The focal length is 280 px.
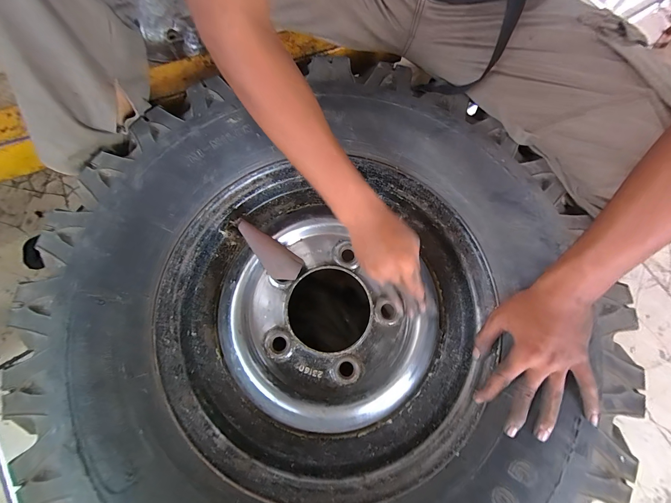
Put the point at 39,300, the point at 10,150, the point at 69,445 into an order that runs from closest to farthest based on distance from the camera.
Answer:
the point at 69,445, the point at 39,300, the point at 10,150

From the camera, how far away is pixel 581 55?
0.335 meters

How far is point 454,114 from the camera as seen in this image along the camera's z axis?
1.356 feet

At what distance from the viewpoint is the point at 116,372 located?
32.6 centimetres

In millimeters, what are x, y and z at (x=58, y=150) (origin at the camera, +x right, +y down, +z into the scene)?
(-367, -134, 374)

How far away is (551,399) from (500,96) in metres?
0.374

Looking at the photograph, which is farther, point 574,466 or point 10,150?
point 10,150

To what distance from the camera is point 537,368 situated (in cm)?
31.2

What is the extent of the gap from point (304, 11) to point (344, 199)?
25.4cm

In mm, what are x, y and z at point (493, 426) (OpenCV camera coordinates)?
(184, 204, 329)

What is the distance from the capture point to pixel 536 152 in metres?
0.414

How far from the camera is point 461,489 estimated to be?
1.010 feet

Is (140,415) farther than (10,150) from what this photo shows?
No

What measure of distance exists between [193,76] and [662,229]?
618mm

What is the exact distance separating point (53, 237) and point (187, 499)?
0.360 meters

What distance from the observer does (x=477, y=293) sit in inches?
15.34

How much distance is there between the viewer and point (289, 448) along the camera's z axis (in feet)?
1.203

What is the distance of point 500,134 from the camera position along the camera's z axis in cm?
41.6

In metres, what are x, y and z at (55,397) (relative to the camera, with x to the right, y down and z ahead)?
(-0.309, 0.161, 0.312)

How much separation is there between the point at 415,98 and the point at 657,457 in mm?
726

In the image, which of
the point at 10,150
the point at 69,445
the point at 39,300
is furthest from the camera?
the point at 10,150

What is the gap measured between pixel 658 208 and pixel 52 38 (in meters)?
0.602
